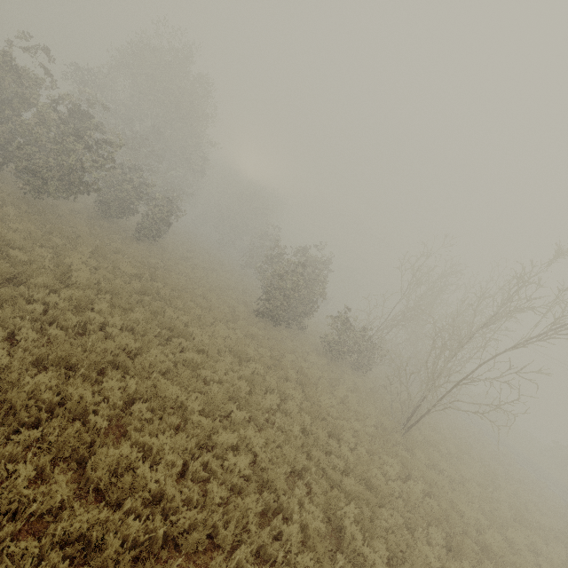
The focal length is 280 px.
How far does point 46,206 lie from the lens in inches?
634

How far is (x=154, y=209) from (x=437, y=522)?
71.4 feet

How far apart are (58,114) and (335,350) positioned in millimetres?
21010

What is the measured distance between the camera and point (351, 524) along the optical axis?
6625 millimetres

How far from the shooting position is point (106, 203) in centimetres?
1983

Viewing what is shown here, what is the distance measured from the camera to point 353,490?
298 inches

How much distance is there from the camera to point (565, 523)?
14.6 metres

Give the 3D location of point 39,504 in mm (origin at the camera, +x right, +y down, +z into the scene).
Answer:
(-3363, 3033, 3906)

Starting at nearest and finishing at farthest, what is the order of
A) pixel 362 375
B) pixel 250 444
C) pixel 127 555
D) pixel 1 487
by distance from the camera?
pixel 127 555 < pixel 1 487 < pixel 250 444 < pixel 362 375

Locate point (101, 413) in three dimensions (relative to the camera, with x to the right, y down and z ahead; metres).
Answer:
(-3.68, 2.61, 5.73)

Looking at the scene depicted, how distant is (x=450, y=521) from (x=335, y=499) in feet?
17.6

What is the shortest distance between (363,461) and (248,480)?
4331 millimetres

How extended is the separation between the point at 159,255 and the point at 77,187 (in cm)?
623

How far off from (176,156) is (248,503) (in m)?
34.0

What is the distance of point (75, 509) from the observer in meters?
3.97

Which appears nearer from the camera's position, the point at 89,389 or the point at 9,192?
the point at 89,389

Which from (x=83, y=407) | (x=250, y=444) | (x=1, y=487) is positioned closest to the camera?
(x=1, y=487)

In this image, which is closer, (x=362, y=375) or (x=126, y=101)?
(x=362, y=375)

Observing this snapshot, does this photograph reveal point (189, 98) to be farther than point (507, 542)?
Yes

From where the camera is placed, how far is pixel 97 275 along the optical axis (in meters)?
11.3

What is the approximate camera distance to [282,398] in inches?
427

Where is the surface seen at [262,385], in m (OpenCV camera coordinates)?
(-0.81, 3.78, 10.56)

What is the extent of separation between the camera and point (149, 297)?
40.6 feet
